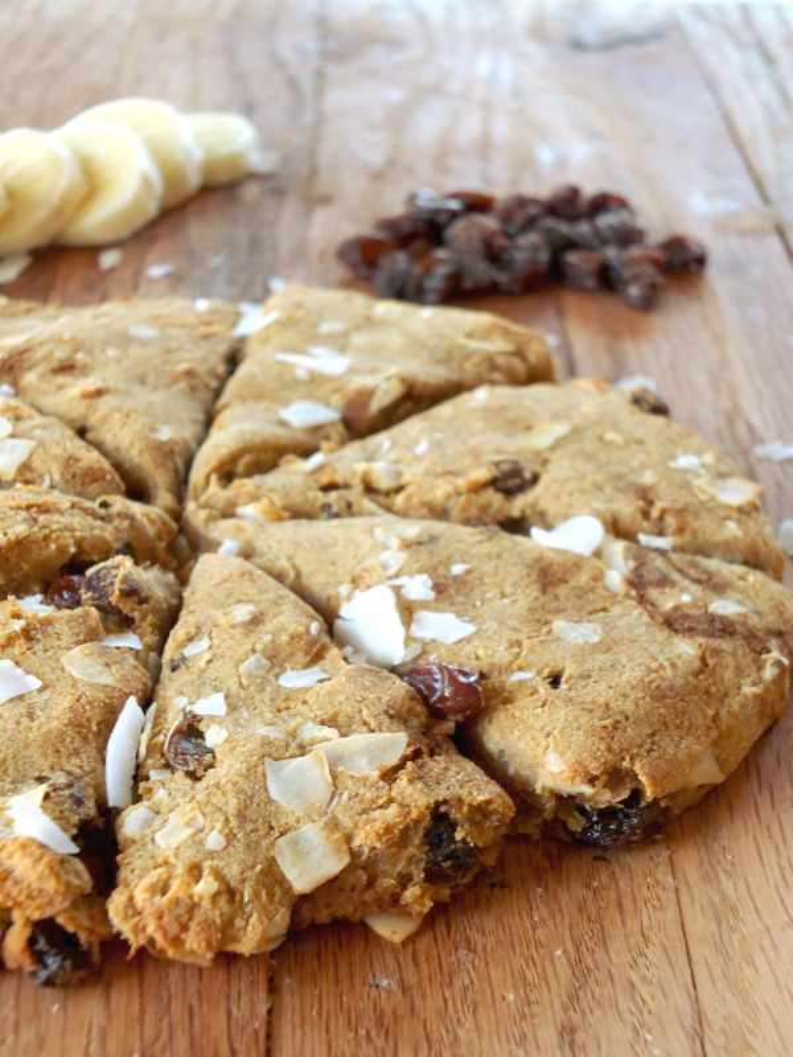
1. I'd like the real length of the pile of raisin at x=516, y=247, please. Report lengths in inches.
Maybe 3.2 inches.
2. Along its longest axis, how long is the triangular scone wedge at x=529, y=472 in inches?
Roughly 3.7 inches.
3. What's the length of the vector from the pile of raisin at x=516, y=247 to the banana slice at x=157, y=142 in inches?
Roughly 3.5 inches in a straight line.
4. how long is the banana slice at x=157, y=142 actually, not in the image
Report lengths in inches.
Around 1.1 inches long.
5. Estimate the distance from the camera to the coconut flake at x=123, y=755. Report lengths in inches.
The depth is 8.6 inches.
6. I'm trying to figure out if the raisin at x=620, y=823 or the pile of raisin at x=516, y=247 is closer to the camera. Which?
The raisin is in front.
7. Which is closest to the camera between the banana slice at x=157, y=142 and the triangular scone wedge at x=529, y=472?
Should be the triangular scone wedge.
